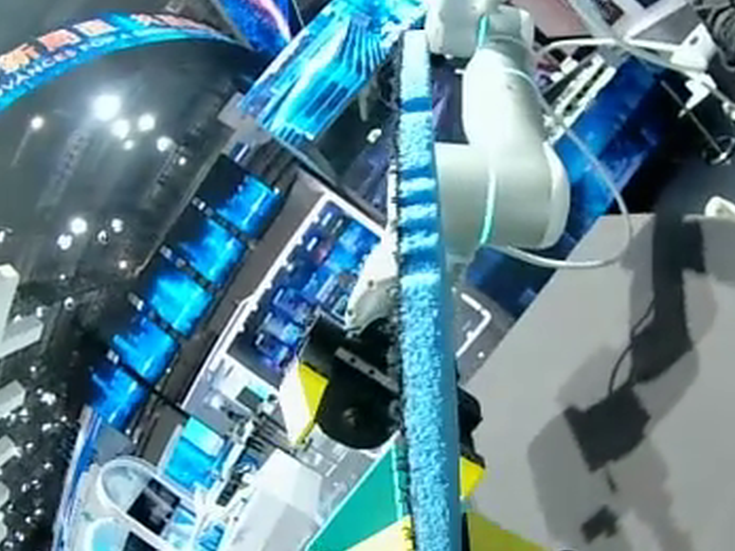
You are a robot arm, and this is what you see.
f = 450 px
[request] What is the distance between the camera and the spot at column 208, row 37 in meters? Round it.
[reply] 4.8 metres
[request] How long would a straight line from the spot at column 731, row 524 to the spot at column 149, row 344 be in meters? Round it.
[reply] 7.5 metres
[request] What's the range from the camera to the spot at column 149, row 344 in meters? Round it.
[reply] 6.6 metres
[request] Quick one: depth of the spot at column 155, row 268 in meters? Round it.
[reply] 6.6 metres
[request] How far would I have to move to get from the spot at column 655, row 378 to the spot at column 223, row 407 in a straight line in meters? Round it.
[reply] 6.9 metres
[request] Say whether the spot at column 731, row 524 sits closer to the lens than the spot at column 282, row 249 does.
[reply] yes
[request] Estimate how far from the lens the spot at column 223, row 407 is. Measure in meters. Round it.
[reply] 6.5 metres
